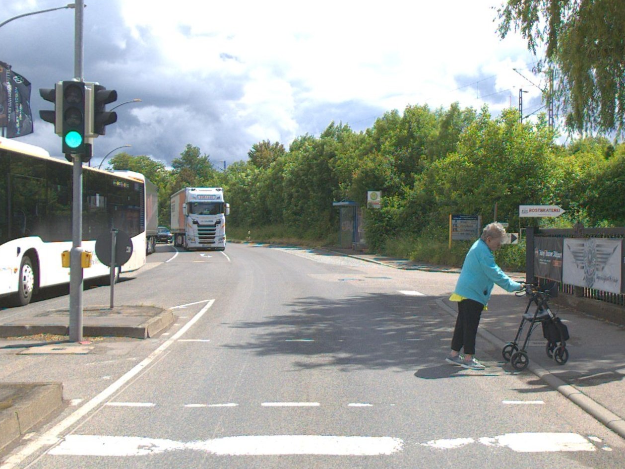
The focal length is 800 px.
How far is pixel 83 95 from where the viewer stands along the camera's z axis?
401 inches

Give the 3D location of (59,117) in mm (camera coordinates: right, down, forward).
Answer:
(-3174, -1398, 10280)

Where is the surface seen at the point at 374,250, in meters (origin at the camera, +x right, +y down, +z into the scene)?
(3.53, 0.88, 45.35)

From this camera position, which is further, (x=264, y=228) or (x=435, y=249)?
(x=264, y=228)

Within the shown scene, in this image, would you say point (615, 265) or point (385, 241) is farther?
point (385, 241)

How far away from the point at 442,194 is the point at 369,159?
8412mm

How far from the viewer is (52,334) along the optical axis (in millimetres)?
10650

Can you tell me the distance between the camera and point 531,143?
3552cm

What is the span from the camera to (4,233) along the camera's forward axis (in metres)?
14.6

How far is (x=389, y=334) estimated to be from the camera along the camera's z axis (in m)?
11.2

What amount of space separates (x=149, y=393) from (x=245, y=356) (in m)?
2.25

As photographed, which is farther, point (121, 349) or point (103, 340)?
point (103, 340)

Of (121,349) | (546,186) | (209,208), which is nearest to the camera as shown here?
(121,349)

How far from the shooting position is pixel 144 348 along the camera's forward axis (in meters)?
10.0

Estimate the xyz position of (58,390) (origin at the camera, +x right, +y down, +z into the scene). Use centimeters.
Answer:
(-209, 122, 676)

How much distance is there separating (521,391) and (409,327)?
469cm

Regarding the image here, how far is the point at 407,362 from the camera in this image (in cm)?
905

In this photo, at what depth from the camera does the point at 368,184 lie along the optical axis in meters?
46.5

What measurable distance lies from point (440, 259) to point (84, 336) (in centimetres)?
2622

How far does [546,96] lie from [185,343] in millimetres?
13960

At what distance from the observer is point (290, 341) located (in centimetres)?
1072

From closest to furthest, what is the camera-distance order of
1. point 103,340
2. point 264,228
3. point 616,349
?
point 616,349 < point 103,340 < point 264,228

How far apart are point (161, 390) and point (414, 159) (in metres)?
40.3
